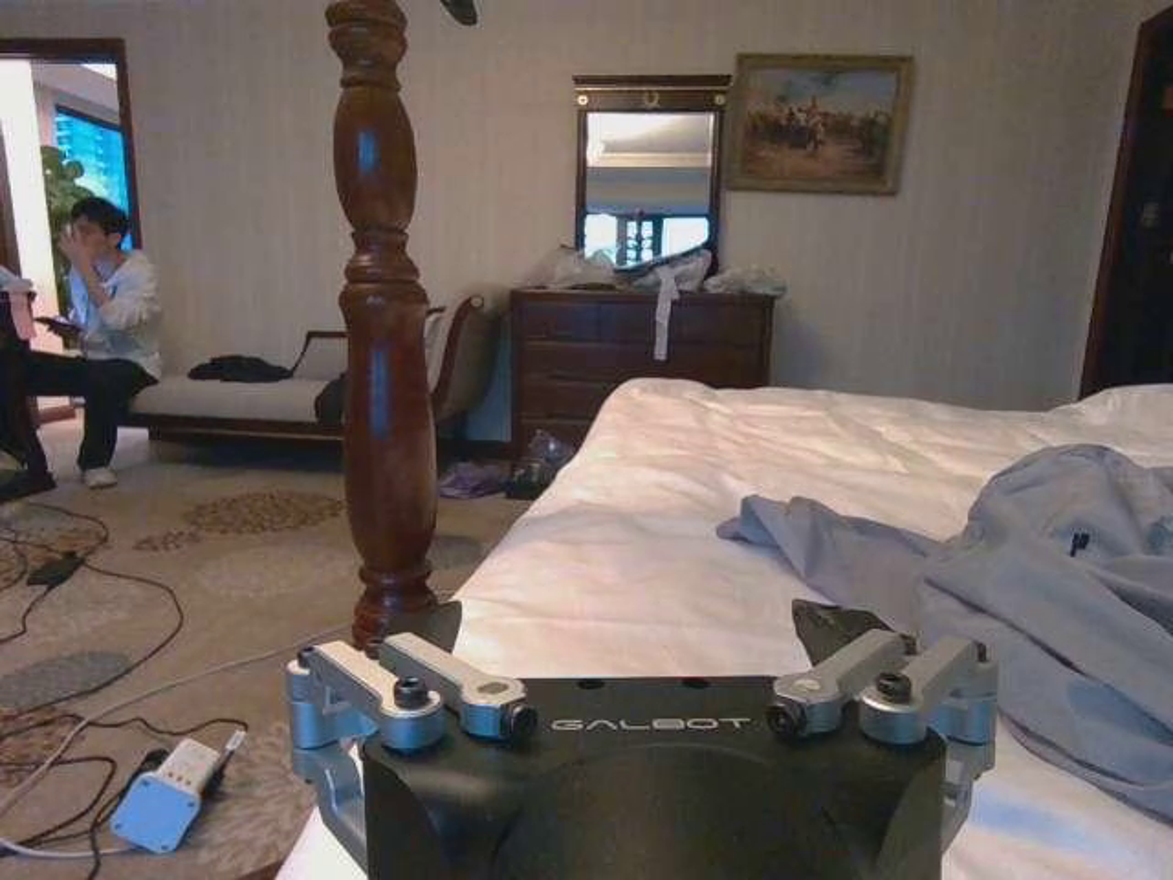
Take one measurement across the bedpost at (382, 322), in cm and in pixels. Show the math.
Real span ≈ 7.3 cm
Edge pixels: (346, 324), (421, 321)
Span in the image = √((421 - 346)² + (324 - 321)²) = 75 px
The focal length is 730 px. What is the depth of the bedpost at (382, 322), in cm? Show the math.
Depth = focal length × real span / span in the image = 730 × 7.3 / 75 = 71.1 cm
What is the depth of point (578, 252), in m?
3.287
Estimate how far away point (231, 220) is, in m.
3.802
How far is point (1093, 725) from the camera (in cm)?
32.3
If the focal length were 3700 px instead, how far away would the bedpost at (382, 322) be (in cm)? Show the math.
Depth = focal length × real span / span in the image = 3700 × 7.3 / 75 = 360.1 cm
